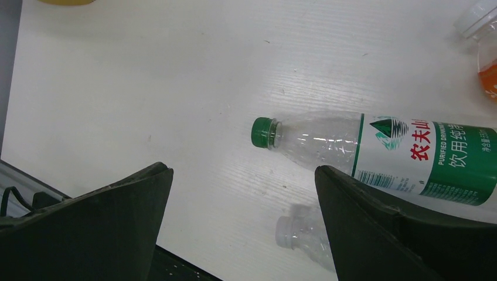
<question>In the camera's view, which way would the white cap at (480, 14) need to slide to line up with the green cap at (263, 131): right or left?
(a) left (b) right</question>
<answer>a</answer>
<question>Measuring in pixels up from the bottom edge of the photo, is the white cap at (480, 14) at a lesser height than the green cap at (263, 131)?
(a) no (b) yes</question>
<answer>a</answer>
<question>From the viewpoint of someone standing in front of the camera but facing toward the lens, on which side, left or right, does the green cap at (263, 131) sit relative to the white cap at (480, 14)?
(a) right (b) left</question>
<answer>a</answer>
